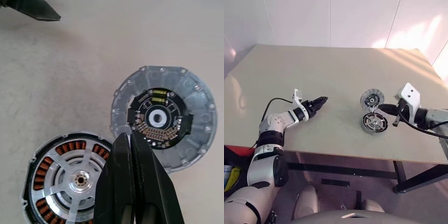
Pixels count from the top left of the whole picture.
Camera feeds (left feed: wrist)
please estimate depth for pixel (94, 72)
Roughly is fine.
10 inches

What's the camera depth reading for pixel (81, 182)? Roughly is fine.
6 inches

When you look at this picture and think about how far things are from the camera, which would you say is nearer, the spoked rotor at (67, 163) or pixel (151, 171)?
pixel (151, 171)

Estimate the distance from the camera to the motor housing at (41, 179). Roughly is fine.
6 inches

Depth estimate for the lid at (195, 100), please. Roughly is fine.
5 inches

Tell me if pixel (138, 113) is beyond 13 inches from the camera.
no

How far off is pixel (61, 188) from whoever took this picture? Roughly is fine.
6 inches

